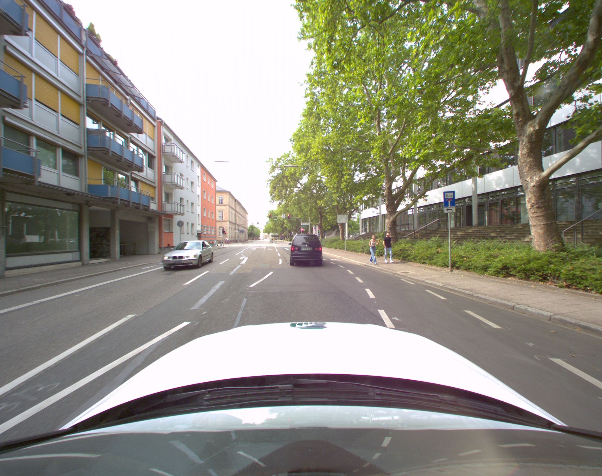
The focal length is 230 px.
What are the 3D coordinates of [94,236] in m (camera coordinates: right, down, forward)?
(-13.72, 0.02, 14.68)

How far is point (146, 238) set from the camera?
2013cm

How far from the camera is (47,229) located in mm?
11982

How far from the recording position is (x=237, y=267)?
37.6ft

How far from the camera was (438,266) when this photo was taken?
32.5 feet

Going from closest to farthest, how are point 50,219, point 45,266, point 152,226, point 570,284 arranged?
point 570,284 → point 45,266 → point 50,219 → point 152,226

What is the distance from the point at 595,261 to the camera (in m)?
5.81

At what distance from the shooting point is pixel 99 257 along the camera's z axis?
1472 cm

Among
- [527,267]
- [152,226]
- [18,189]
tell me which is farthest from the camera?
[152,226]

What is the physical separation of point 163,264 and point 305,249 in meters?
9.17

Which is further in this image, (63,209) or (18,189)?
(63,209)

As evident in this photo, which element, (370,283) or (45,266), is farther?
(45,266)

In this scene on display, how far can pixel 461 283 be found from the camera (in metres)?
7.11

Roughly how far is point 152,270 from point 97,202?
577 centimetres

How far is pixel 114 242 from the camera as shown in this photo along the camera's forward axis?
1493 centimetres

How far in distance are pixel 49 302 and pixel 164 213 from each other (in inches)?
608

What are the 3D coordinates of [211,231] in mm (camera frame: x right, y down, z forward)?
(-16471, -961, 39647)

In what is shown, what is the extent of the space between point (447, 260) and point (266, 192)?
2874 centimetres

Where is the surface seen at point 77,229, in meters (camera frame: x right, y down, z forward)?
(-12.40, -0.40, 12.25)

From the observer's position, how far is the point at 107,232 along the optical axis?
48.4 feet

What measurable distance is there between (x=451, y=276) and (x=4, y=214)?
1699 centimetres

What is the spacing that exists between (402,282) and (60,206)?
1608cm
